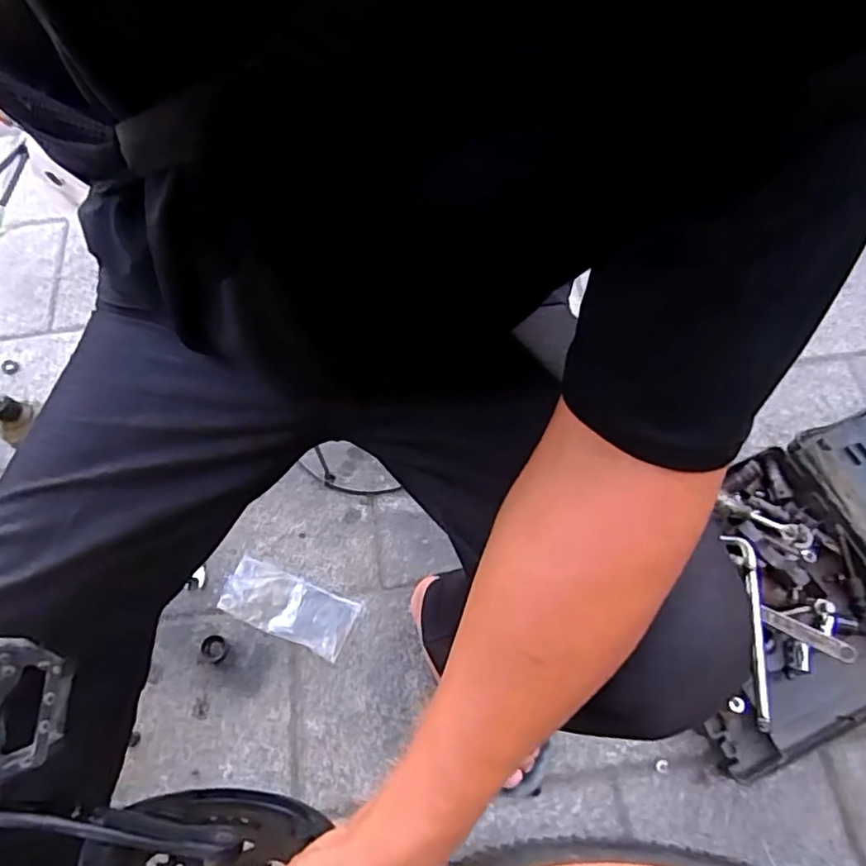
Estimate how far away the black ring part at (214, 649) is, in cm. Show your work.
Edge pixels: (214, 634), (214, 665)
Physical size ~ 4.0 cm
Size in the image = 665 - 634 = 31 px
Focal length ~ 610 px
Depth = focal length * physical size / size in the image = 610 * 4.0 / 31 = 78.7 cm
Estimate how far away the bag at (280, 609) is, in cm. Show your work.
Edge pixels: (227, 579), (349, 634)
Physical size ~ 18.0 cm
Size in the image = sqrt((349 - 227)**2 + (634 - 579)**2) = 134 px
Depth = focal length * physical size / size in the image = 610 * 18.0 / 134 = 81.9 cm
